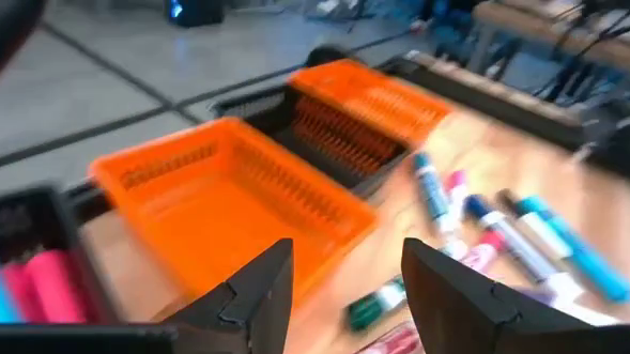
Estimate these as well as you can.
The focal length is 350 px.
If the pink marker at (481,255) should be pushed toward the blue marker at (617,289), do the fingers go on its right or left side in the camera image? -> Left
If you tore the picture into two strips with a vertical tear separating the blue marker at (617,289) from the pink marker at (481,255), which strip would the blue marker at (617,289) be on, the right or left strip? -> Right
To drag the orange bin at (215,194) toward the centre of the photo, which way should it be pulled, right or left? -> Right
